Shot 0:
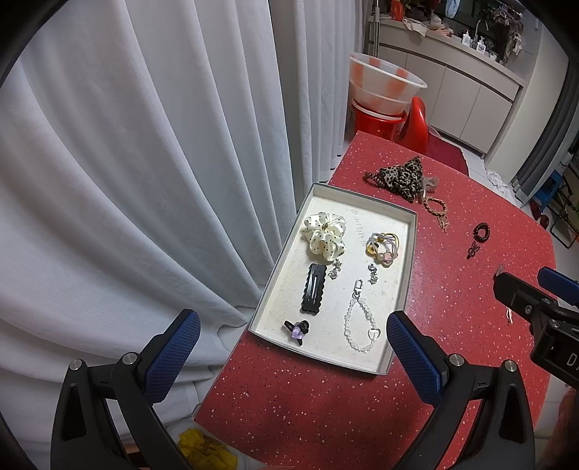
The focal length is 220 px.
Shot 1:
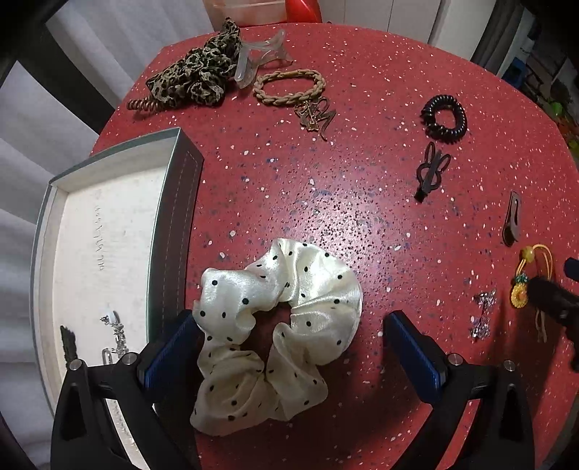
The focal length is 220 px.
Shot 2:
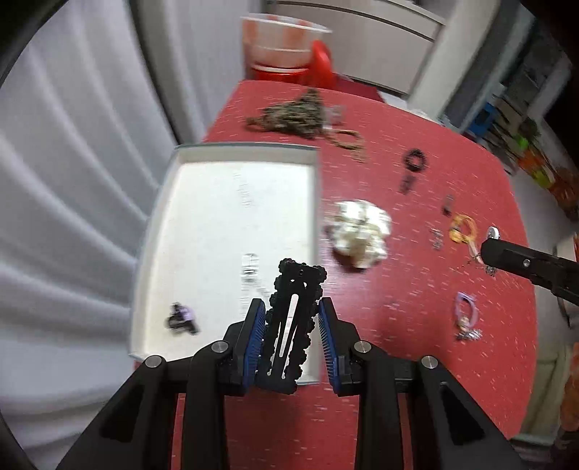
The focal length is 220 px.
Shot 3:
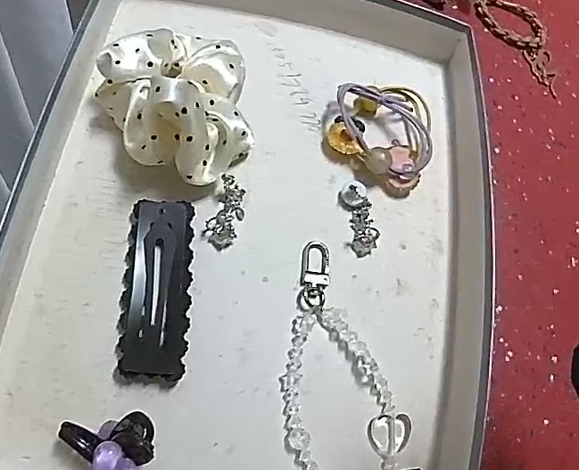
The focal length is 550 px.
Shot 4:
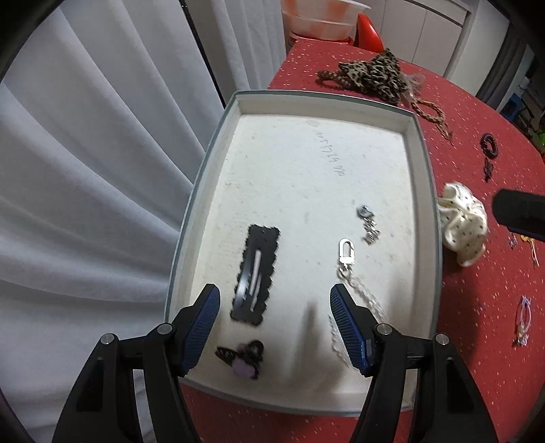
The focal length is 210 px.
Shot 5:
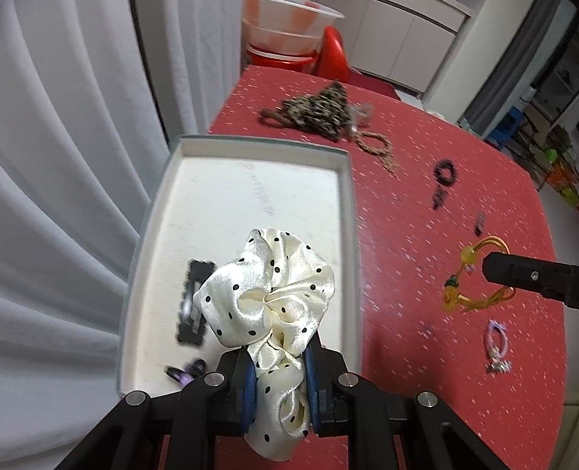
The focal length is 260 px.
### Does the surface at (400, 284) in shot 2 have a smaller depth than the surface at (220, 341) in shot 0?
Yes

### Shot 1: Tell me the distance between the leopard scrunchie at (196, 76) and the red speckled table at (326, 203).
Approximately 15.9cm

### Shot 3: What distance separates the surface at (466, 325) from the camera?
Approximately 24.5cm

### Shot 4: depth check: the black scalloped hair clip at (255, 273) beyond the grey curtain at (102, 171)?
No

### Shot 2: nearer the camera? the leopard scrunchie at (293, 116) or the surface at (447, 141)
The leopard scrunchie at (293, 116)

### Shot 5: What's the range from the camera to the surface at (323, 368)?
Approximately 8.4cm

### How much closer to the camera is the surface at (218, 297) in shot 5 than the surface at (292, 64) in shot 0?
34.1cm

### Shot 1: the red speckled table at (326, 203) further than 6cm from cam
Yes

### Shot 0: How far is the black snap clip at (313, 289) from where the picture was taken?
Approximately 35.0cm

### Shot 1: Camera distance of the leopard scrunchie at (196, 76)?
Approximately 13.8cm

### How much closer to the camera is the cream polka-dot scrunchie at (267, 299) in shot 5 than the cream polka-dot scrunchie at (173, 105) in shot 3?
9.8cm

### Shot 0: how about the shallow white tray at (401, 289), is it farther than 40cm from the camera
No

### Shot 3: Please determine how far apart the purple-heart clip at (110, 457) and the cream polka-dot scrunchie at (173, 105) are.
Approximately 13.6cm

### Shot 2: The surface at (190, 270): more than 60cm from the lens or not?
No

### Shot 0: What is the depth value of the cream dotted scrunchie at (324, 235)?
Approximately 33.0cm

